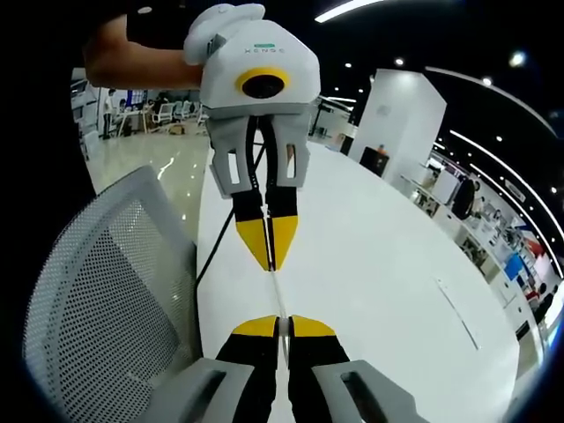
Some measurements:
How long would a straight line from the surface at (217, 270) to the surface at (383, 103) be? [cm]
310.4 cm
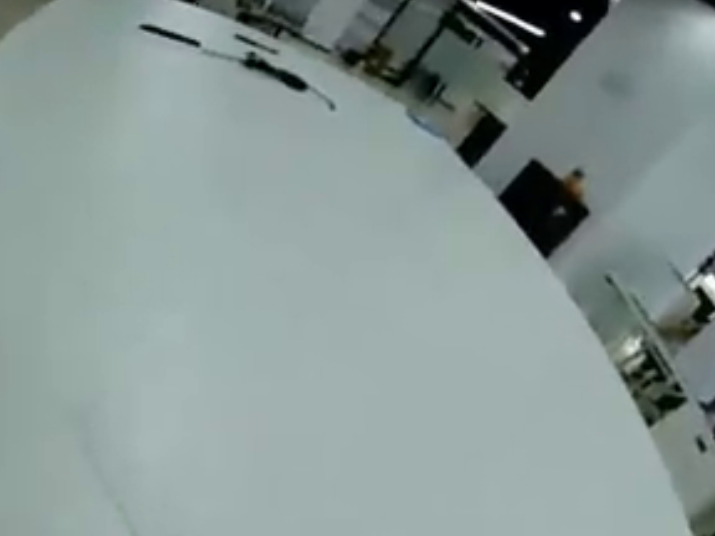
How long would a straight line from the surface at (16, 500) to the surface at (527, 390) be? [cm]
55.4 cm
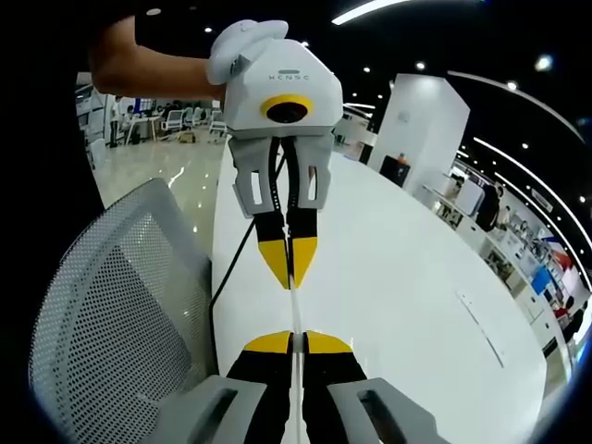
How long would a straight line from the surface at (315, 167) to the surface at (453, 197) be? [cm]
268.2 cm
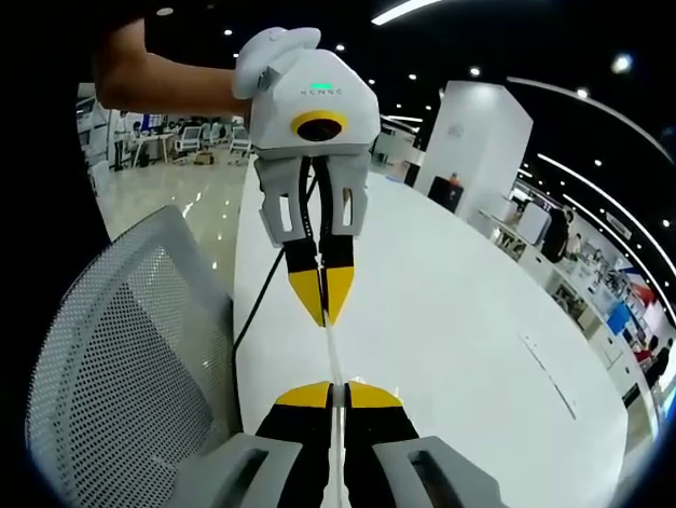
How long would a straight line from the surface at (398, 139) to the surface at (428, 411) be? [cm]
559.8 cm
